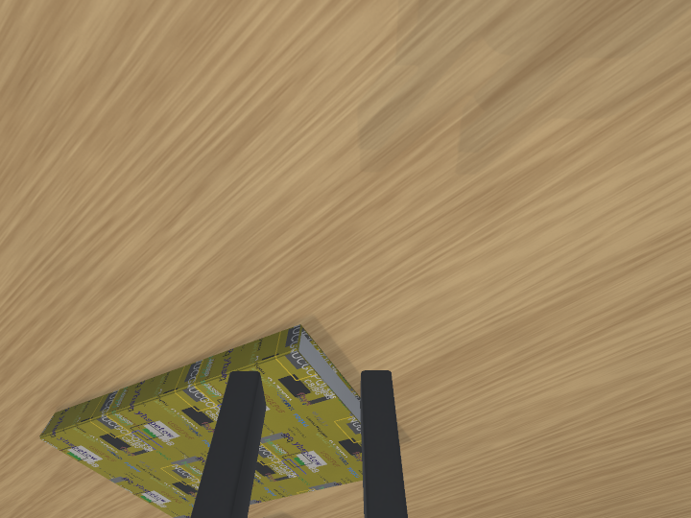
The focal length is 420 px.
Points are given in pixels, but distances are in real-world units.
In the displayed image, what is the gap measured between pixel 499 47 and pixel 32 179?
192 millimetres

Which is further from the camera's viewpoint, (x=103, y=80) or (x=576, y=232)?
(x=576, y=232)

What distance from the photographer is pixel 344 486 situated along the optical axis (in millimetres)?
334

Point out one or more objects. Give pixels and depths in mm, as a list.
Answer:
- book (181,413): 249 mm

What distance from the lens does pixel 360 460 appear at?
274mm

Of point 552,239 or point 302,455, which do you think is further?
point 302,455

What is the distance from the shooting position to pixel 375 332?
0.228 metres

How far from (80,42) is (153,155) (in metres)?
0.044

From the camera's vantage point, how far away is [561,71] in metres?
0.147

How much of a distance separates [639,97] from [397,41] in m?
0.089

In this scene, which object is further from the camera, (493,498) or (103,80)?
(493,498)

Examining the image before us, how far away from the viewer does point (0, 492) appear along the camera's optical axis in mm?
362

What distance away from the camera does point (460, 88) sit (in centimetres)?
15.2

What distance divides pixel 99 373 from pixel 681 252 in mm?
317

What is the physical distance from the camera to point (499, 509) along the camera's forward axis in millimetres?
349

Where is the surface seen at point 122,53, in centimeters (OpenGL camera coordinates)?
(-7.8, 7.2, -14.8)

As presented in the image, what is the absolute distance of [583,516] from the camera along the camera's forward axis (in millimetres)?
351

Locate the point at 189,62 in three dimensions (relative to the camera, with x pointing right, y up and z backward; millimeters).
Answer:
(-55, 69, -149)
